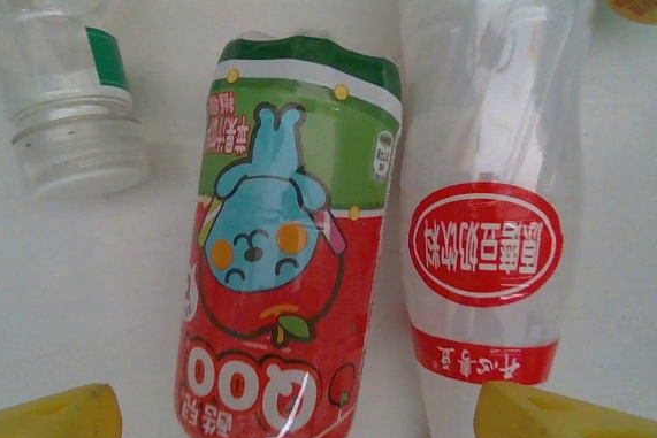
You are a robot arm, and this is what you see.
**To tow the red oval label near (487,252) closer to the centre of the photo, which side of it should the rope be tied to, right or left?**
Left

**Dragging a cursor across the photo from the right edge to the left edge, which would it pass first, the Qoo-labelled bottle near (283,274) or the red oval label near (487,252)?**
The red oval label

